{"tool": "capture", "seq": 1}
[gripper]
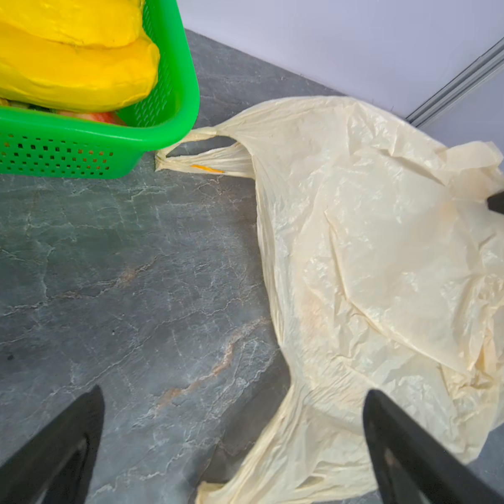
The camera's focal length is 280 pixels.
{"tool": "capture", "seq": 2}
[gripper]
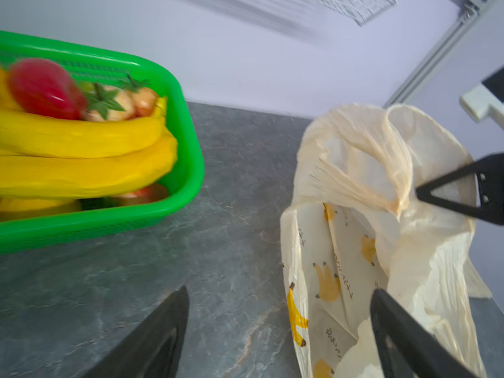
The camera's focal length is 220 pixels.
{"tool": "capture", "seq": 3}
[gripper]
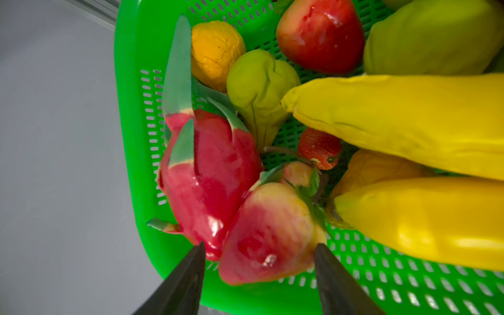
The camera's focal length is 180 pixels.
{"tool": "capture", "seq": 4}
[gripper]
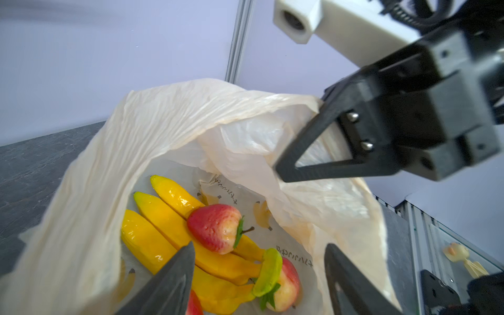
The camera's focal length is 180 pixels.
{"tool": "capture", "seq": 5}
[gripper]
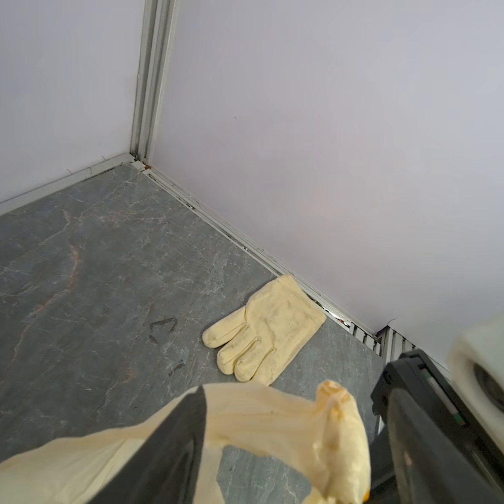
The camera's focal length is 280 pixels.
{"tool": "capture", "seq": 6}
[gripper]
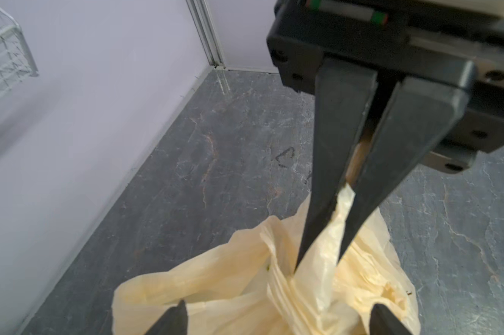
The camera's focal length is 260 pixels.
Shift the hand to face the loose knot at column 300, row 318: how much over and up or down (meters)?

Right: 0.010 m / up: 0.011 m

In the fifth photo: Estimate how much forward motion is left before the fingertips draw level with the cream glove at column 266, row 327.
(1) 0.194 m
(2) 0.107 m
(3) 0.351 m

3

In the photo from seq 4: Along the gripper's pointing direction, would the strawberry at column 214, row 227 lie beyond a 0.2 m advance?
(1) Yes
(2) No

2

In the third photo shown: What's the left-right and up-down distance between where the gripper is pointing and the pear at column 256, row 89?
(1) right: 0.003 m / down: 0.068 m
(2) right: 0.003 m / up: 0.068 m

2

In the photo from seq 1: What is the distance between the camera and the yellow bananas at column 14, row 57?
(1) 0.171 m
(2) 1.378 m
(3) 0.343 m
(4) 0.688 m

1

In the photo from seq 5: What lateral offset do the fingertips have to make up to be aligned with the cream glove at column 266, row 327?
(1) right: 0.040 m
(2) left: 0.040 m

2

